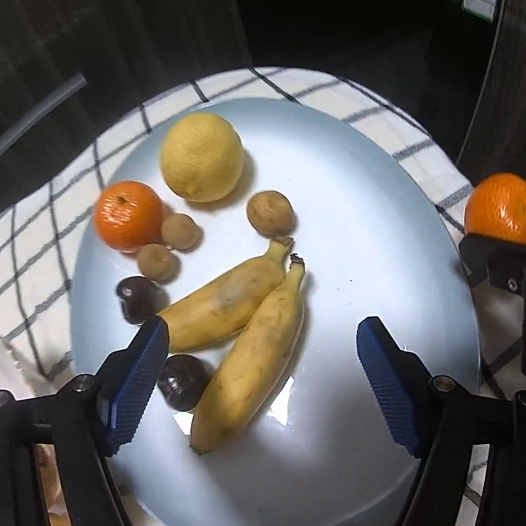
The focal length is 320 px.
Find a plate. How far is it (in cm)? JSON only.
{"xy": [367, 250], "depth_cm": 17.7}
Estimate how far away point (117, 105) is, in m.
0.666
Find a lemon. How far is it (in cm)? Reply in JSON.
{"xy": [201, 156], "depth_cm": 17.7}
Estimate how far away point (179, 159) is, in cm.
17.8
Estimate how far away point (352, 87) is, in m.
0.262
